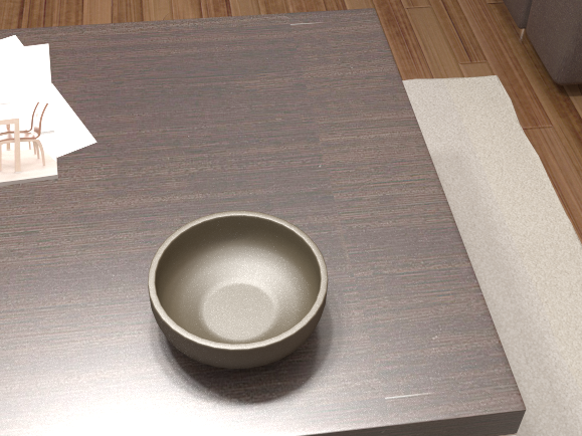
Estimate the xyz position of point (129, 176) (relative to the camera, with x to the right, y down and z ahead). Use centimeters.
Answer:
(-24, -6, 132)

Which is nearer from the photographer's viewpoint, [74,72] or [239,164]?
[239,164]

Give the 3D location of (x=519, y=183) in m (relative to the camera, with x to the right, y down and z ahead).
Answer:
(0.54, -0.08, 2.12)

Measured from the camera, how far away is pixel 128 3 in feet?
8.59

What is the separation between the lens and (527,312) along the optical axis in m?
1.86

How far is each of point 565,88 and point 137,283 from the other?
1603mm

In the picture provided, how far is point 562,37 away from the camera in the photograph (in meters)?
2.22

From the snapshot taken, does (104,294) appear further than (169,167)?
No

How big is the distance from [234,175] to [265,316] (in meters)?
0.27

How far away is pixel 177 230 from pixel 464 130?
50.7 inches

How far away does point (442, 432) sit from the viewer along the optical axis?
1.08m

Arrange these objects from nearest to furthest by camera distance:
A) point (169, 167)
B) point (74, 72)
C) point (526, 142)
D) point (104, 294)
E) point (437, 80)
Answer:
point (104, 294), point (169, 167), point (74, 72), point (526, 142), point (437, 80)

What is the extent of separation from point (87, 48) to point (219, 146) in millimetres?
343

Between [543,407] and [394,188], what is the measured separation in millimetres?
648

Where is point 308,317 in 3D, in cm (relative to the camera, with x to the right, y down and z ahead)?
(2, 12, 105)

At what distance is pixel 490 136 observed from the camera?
2240mm

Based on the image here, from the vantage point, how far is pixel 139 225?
4.10ft

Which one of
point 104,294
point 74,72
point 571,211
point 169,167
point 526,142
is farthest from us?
point 526,142

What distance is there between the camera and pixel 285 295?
1.15 meters

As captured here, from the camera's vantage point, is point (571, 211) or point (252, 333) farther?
point (571, 211)

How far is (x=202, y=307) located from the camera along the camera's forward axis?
1143 mm

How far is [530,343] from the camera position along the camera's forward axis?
5.94ft

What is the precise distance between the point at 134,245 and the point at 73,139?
0.25 metres
